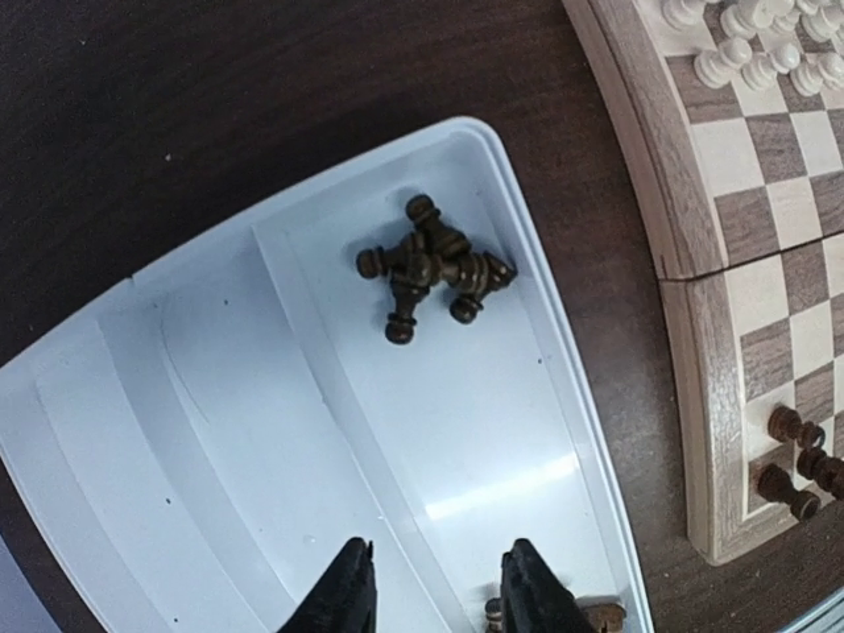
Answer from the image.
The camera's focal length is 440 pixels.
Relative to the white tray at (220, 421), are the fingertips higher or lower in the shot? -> lower
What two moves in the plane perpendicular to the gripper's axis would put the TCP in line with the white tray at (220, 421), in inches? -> 4in left, 1in down
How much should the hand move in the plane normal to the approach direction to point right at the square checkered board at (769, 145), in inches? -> 6in right, 4in up
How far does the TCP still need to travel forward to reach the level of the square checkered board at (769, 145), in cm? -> 10cm
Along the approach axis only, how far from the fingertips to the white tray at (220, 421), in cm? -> 8cm
